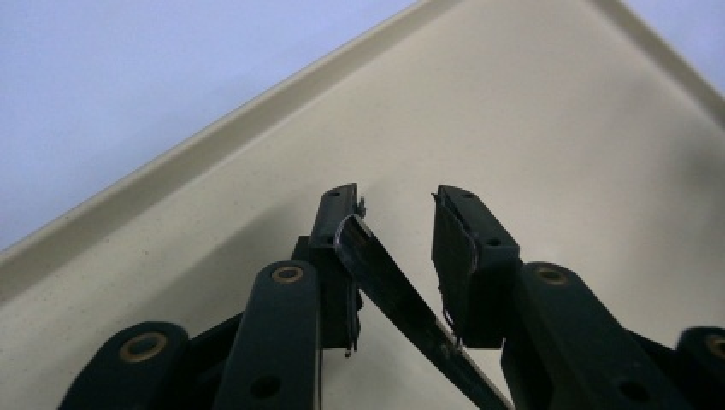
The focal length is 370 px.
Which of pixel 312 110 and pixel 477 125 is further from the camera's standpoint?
pixel 477 125

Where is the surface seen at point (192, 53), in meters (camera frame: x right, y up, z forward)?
(-0.067, 0.060, 0.146)

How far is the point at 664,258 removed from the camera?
0.185 m

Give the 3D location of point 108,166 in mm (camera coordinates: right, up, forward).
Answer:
(-83, 13, 121)

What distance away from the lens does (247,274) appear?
121 mm

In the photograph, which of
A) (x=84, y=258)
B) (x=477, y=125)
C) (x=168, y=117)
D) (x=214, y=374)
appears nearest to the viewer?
(x=214, y=374)

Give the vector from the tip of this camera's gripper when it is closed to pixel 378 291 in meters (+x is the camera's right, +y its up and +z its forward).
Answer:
(-0.006, -0.011, -0.032)

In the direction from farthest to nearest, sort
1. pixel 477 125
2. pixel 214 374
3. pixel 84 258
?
pixel 477 125, pixel 84 258, pixel 214 374

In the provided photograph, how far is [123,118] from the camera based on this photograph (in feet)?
0.421

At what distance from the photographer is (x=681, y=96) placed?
246mm

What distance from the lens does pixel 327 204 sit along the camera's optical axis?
0.094 m

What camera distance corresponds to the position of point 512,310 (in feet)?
0.243

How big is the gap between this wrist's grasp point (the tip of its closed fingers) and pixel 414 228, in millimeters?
35

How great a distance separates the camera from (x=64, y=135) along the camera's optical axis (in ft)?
0.394

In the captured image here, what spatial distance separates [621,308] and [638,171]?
0.277 ft

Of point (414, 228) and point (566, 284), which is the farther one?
point (414, 228)

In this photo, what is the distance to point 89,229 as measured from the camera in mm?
107

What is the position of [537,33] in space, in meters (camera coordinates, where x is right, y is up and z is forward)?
(0.106, 0.104, 0.222)

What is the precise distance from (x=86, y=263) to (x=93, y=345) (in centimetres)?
2.3

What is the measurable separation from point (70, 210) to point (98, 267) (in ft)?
0.059

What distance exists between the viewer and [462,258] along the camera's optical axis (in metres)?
0.081

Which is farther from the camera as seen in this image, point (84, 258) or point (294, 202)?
point (294, 202)

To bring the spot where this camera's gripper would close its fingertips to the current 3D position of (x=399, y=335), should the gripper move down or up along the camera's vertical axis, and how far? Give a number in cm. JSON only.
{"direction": "down", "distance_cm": 3.8}

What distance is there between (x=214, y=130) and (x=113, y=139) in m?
0.034

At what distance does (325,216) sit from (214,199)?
5.6cm

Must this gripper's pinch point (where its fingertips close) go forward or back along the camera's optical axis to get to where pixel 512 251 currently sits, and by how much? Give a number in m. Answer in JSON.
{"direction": "back", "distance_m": 0.041}

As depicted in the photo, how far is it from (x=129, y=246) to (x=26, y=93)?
0.064 m
